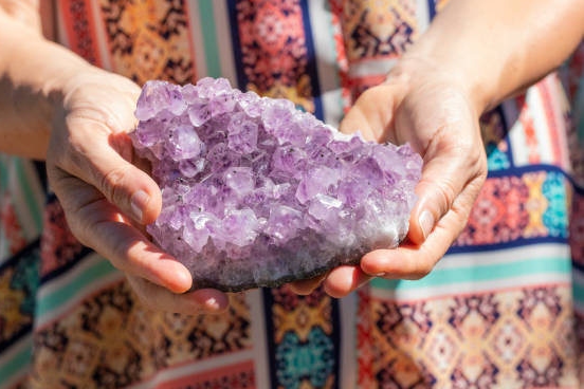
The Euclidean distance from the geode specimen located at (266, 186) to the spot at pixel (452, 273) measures one hundred seventy-eight millimetres.
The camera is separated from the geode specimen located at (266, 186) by five hundred thirty-eight millimetres.
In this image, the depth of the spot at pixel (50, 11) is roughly seven hundred nineteen millimetres.
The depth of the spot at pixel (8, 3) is six hundred ninety-four millimetres.
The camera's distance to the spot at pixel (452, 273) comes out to six hundred forty-nine millimetres.
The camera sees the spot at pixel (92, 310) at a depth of six hundred eighty-one millimetres.
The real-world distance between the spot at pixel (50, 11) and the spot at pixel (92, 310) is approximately two hundred twenty-four millimetres.
